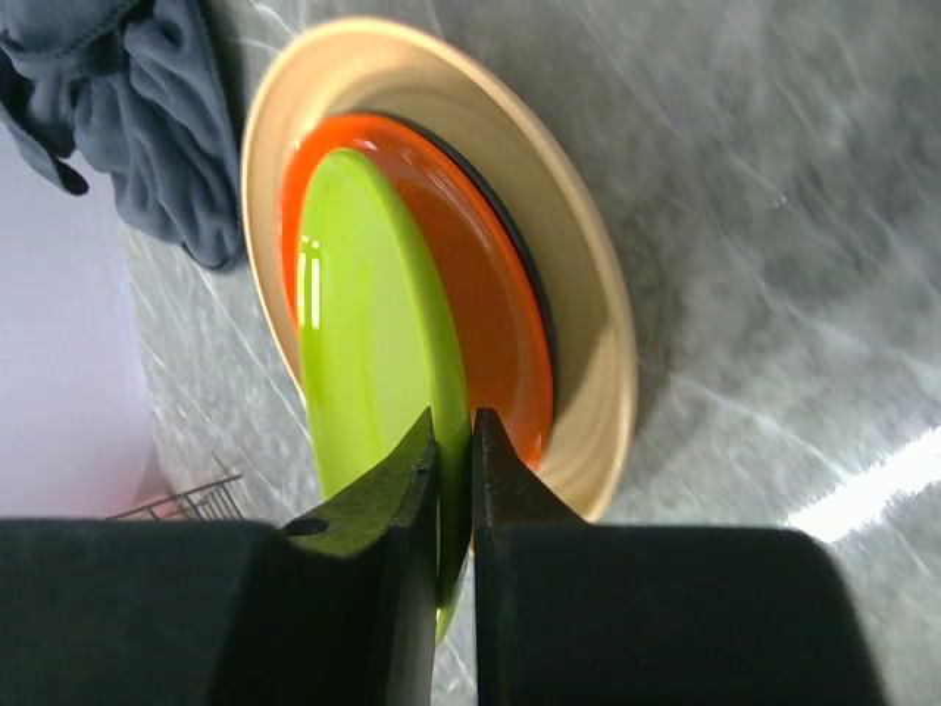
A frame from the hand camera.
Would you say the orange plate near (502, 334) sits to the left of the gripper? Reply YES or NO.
NO.

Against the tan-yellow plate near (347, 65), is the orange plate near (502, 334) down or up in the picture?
Down.

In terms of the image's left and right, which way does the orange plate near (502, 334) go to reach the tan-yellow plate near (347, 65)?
Left.

